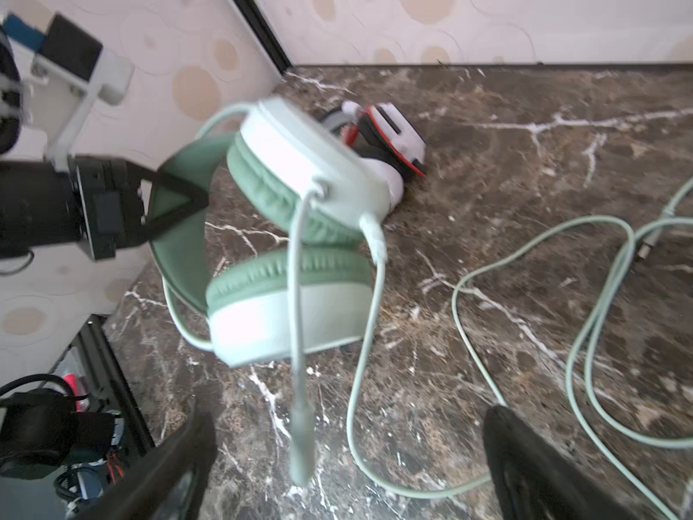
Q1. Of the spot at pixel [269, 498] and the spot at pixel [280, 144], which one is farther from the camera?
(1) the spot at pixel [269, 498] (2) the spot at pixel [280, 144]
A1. (1) the spot at pixel [269, 498]

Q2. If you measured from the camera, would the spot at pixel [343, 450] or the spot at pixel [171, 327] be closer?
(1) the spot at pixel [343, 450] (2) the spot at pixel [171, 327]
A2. (1) the spot at pixel [343, 450]

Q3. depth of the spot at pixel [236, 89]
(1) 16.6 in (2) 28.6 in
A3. (2) 28.6 in

